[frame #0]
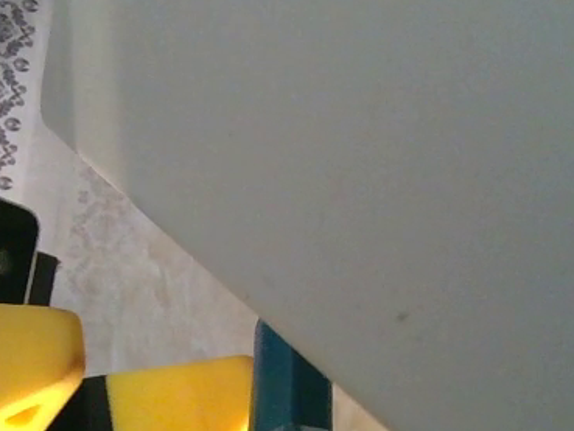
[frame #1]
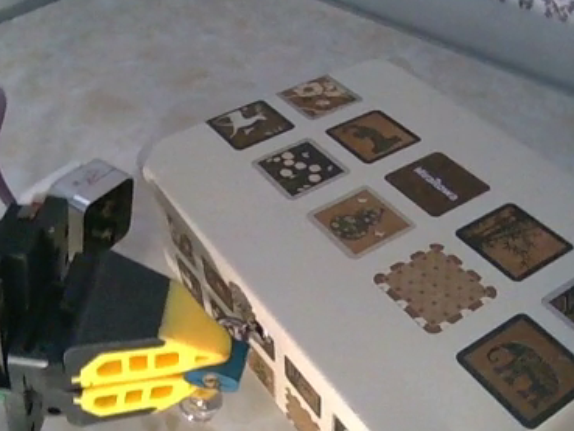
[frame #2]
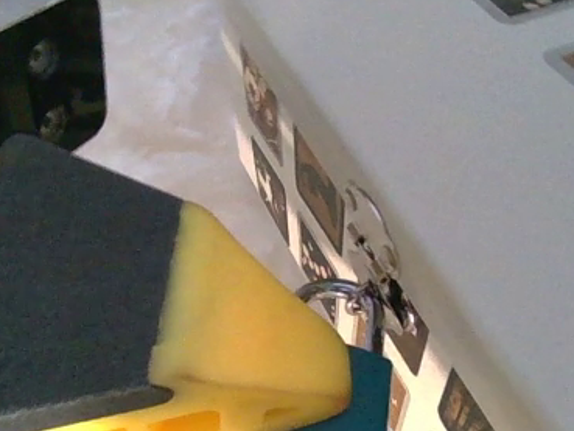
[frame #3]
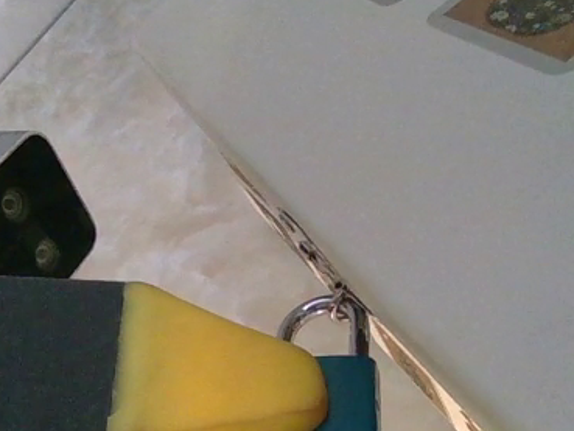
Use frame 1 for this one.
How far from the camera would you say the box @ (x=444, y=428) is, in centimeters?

Looks like 21.1 cm.

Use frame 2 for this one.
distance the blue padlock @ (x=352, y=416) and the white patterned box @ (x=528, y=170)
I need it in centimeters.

They're about 6.0 cm apart.

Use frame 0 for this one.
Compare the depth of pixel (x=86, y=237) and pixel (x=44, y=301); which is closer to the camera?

Pixel (x=44, y=301) is in front.

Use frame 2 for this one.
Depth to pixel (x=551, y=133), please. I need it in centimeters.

Approximately 12.8 cm.

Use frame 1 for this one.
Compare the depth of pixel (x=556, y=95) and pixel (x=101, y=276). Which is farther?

Pixel (x=556, y=95) is the farther one.

